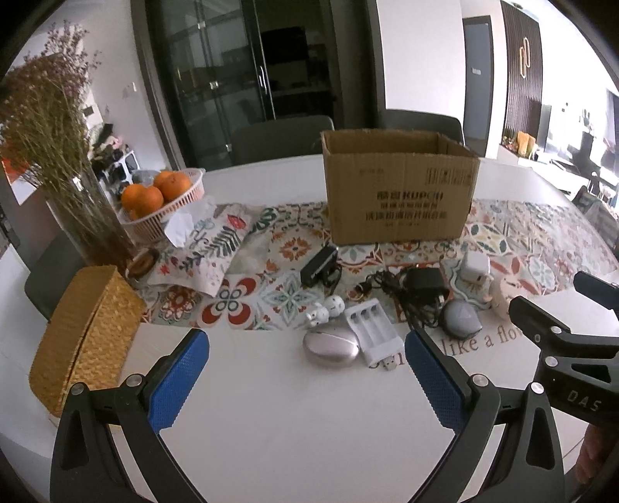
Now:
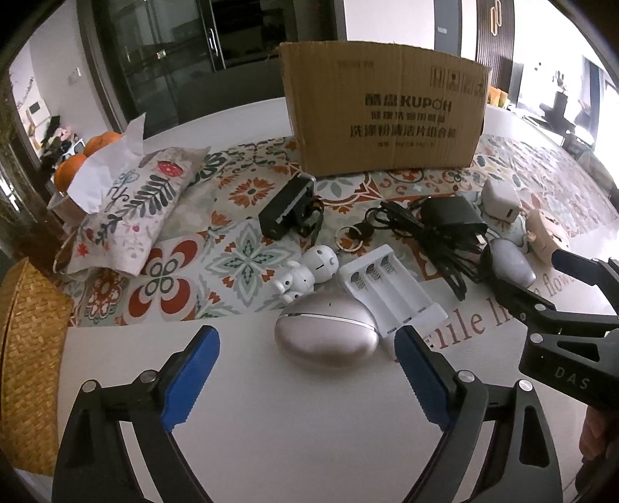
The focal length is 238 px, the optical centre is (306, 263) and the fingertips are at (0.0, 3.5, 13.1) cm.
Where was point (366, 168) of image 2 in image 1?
[377, 239]
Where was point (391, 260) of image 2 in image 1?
[377, 308]
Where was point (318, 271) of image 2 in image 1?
[332, 310]
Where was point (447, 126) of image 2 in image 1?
[439, 210]
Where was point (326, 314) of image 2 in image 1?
[332, 334]
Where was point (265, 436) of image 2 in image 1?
[288, 400]
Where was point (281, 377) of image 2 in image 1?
[302, 368]
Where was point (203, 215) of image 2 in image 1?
[260, 261]
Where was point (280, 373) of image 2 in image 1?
[302, 365]
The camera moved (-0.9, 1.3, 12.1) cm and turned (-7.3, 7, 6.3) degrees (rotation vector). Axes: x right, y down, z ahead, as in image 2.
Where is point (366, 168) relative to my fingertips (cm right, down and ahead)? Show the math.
In image 1: (377, 239)
Lens distortion: too large to triangulate
Depth by eye ≈ 24.5 cm
Right of the camera ≈ 6.7 cm
Down from the camera ≈ -10.6 cm
Offset = (right, down, depth) - fingertips = (6.7, -10.6, 24.5) - (0.0, 3.5, 13.1) = (6.7, -14.1, 11.4) cm
Between the fingers? no
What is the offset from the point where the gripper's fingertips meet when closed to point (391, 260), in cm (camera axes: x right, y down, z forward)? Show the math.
In image 1: (377, 308)
Lens distortion: small
Corrected for the turn = (377, 308) rotated by (7.3, -7, -6.3) degrees = (348, 270)
Disparity in x = 348 - 391 = -43 px
Pixels from centre = 348 - 306 = 42 px
Depth = (focal length · move right - pixels from centre · move ahead) / disparity = (238 · (-0.9) - 42 · 12.1) / (-43) = (-214.2 - 508.2) / (-43) = -722.4 / (-43) = 16.8 cm
Right of the camera ≈ 6.2 cm
Down from the camera ≈ -0.2 cm
Offset = (right, down, depth) - fingertips = (6.2, -0.2, 16.8) - (0.0, 3.5, 13.1) = (6.2, -3.7, 3.7) cm
Between the fingers? no
